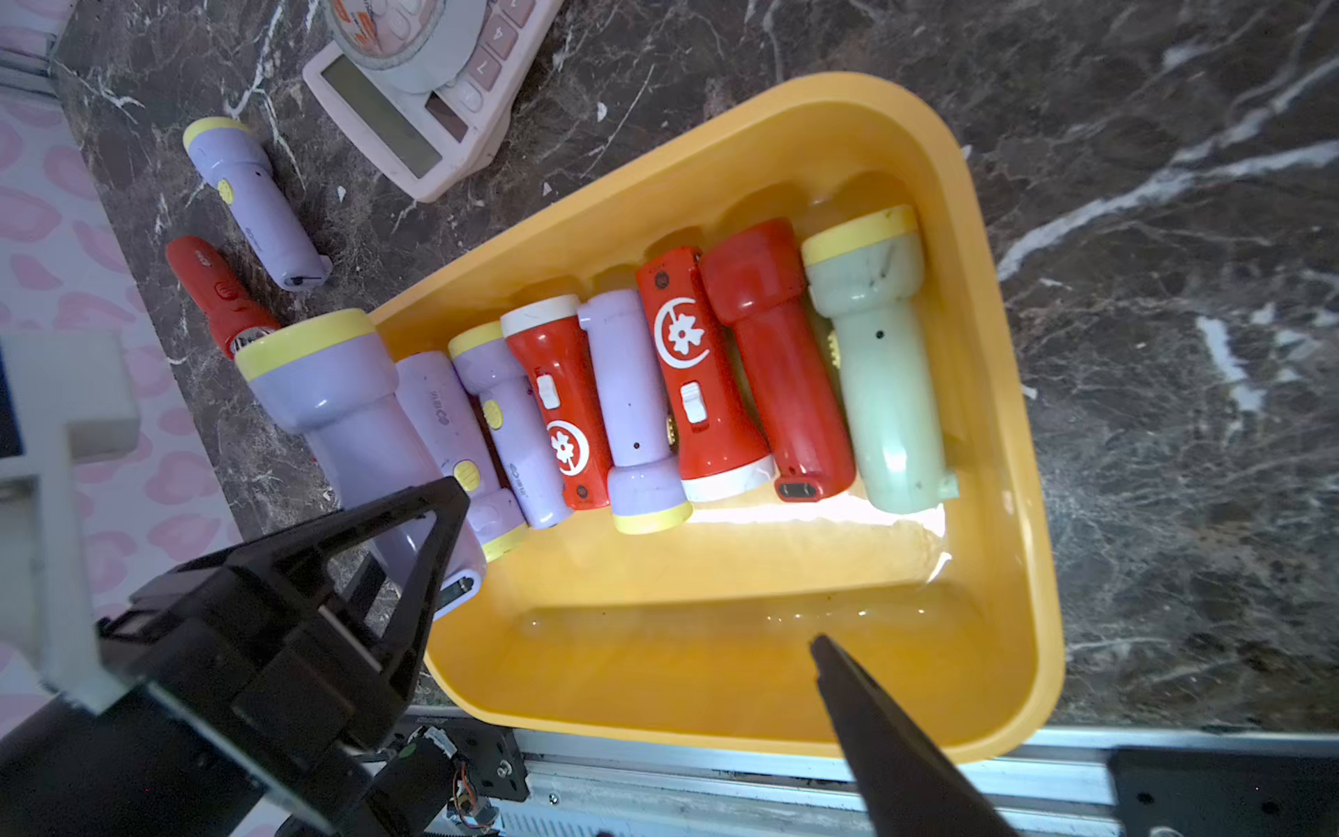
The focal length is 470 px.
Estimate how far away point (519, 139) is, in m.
0.29
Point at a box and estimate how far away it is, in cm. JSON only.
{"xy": [724, 651], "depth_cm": 26.8}
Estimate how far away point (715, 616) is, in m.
0.28
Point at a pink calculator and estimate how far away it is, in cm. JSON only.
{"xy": [405, 123], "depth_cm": 29.4}
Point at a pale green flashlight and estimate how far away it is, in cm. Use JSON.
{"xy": [878, 377], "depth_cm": 19.9}
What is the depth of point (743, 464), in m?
0.23
